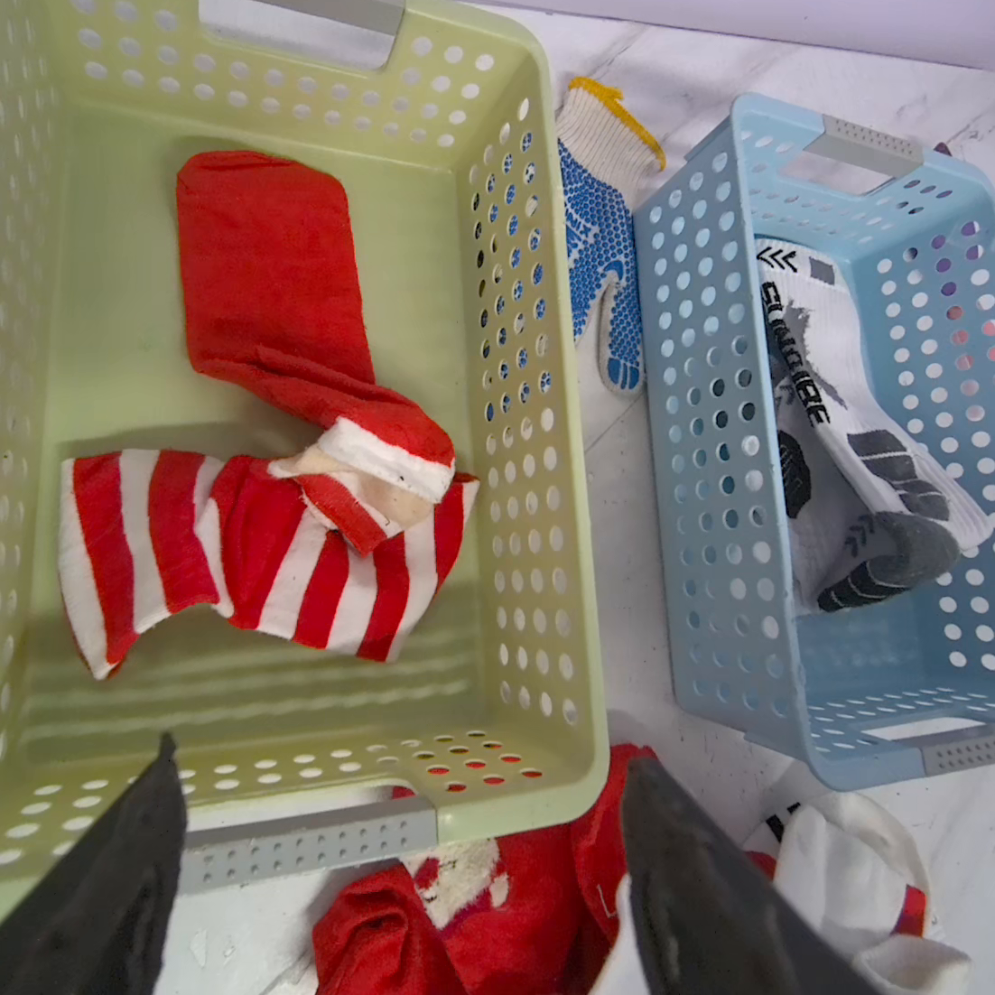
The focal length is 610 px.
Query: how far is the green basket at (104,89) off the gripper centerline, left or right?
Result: Just about 136mm left.
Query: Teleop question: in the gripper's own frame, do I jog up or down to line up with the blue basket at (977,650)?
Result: It's down in the gripper's frame.
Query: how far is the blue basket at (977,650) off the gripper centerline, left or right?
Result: Just about 331mm right.
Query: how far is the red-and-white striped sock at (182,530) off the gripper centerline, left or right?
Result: Just about 81mm left.
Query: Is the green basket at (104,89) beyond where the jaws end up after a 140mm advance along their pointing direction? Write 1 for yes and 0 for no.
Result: 1
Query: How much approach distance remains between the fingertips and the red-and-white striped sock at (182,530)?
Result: 118mm ahead.
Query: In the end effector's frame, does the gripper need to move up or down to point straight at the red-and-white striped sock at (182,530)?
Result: Move down.
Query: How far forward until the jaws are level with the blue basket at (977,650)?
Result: 204mm along the approach axis.
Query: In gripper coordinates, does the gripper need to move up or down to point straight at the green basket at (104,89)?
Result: Shift up.
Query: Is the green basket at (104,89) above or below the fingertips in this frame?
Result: The green basket at (104,89) appears above the fingertips in the frame.
